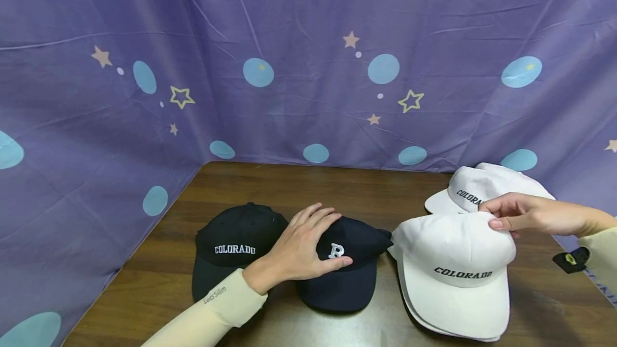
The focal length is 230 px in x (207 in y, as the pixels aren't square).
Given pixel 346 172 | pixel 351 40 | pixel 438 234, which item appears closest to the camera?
pixel 438 234

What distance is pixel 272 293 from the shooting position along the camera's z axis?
45.9 cm

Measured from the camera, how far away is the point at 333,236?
457 millimetres

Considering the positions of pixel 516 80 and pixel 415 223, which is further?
pixel 516 80

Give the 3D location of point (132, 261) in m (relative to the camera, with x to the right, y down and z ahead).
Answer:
(-0.400, 0.216, 0.505)

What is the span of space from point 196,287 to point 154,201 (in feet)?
0.886

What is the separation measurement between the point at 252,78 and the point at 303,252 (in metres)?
0.459

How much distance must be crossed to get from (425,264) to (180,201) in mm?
632

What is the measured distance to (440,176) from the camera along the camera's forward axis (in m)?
0.767

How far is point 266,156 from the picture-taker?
0.787 metres

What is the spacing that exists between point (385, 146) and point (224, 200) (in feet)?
1.678

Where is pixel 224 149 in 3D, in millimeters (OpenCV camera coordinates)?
(-300, -91, 760)

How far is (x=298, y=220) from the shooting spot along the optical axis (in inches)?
16.90

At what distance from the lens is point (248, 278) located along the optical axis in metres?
0.347

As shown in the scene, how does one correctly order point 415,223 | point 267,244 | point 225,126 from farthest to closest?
point 225,126 > point 267,244 > point 415,223

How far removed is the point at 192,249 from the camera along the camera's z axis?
20.93 inches

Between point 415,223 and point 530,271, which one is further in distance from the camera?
point 530,271

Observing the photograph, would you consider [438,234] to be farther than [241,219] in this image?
No

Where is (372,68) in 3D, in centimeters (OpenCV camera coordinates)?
(13.9, -28.0, 55.2)

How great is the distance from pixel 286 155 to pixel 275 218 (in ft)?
1.085

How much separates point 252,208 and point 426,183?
1.809ft

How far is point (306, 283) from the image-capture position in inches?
17.80

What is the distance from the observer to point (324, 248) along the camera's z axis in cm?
46.3
